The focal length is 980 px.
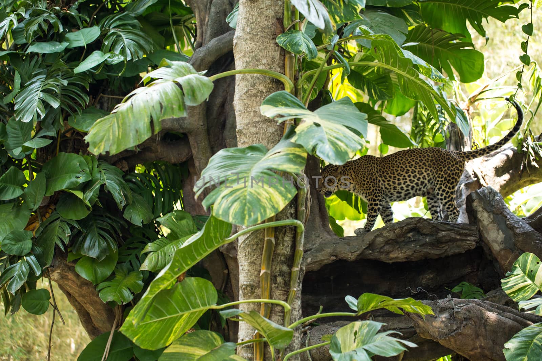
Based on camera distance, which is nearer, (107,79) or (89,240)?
(89,240)

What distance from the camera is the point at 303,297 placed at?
8.04m

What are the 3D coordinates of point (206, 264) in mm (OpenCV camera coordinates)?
(-544, 709, 8234)

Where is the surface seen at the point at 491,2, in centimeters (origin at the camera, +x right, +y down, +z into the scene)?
(194, -156, 856)

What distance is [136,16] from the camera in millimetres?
8234

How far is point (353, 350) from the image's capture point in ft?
12.5

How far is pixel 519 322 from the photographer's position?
18.3ft

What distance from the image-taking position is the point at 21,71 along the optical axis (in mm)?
7371

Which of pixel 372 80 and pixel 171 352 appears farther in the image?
pixel 372 80

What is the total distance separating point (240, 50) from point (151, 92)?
0.90 meters

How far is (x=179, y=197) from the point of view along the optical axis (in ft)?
28.4

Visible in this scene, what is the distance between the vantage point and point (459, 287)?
24.6 feet

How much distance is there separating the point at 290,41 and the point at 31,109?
2.67 metres

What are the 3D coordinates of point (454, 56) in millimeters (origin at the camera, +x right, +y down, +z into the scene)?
(1676, -1133, 8922)

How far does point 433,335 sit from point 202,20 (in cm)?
434

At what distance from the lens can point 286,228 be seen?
4.28 metres

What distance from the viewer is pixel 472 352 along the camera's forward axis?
5496 mm

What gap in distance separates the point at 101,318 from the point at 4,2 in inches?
104

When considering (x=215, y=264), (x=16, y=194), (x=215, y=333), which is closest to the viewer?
(x=215, y=333)

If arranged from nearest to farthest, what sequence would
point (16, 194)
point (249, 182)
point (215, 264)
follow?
point (249, 182) → point (16, 194) → point (215, 264)

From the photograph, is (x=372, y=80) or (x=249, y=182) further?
(x=372, y=80)

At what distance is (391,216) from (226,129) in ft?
7.04

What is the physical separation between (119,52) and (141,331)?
11.9ft
